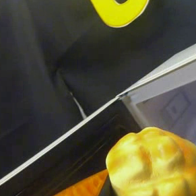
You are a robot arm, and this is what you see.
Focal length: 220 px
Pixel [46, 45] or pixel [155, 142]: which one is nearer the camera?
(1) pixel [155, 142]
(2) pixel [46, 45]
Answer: 1
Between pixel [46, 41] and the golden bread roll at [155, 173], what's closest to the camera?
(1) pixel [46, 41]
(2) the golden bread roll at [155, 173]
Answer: 2
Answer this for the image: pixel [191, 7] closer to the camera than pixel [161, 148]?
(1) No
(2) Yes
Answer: 1
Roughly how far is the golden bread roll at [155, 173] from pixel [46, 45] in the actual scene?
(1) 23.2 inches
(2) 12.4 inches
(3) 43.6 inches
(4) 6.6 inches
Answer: 3
